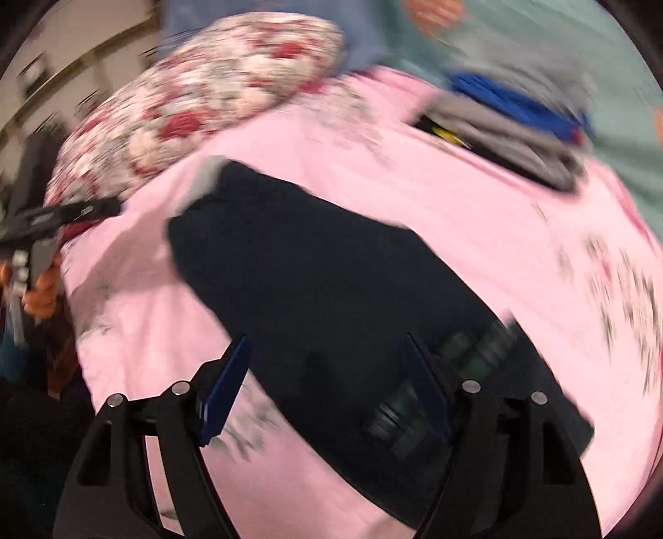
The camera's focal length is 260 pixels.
Prompt: The spot at <291, 411> and the spot at <436, 287>: which of them is farther from the lens? Answer in a sentence.
Response: In this photo, of the spot at <291, 411> and the spot at <436, 287>, the more distant one is the spot at <436, 287>.

Prompt: How far does the camera sit from the spot at <190, 399>? Answer in a sentence.
Response: Along the camera's viewing axis, the spot at <190, 399> is 7 cm out.

Prompt: Tell me how far into the scene the spot at <228, 83> sits, measured from the camera. Answer in a sentence.
Response: The distance between the camera and the spot at <228, 83> comes out to 38 cm.

Prompt: How far away does the spot at <342, 178> sit from the point where this was shot? Answer in a sentence.
Response: Seen from the camera, the spot at <342, 178> lies at a depth of 32 cm.

Prompt: camera to the spot at <469, 114> distance pls
Answer in a sentence.
Response: As far as I can tell, the spot at <469, 114> is 27 cm from the camera.

